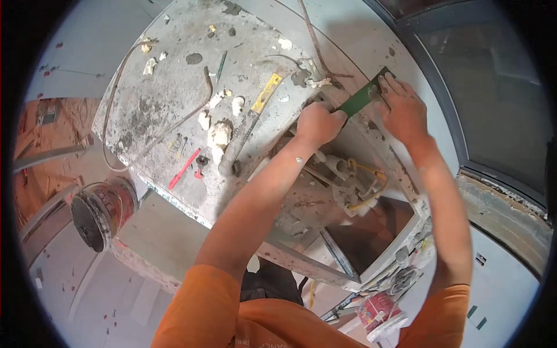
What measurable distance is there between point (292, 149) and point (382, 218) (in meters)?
1.34

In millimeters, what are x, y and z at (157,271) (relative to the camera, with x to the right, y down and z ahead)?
(-1290, 905, 1263)

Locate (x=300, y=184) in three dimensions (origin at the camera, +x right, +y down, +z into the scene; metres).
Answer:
(0.093, 0.021, 1.147)

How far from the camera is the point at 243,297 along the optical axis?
0.52 m

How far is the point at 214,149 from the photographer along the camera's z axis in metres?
0.38

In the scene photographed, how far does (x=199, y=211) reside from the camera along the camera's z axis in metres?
0.46

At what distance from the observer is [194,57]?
319 mm

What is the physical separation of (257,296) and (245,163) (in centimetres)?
47.1

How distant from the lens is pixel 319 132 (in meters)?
0.32

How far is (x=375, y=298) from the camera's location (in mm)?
734

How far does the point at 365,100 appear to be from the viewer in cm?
33.8

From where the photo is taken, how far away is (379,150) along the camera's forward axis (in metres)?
0.51

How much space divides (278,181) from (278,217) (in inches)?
41.58

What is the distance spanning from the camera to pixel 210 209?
459 mm

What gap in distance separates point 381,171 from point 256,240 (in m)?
0.73

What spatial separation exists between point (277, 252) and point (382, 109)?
51.3 cm

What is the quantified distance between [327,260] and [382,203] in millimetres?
665

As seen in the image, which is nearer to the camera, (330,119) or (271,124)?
(330,119)

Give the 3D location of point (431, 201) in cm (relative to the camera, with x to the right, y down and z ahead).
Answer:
(26.9, 3.7, 24.5)
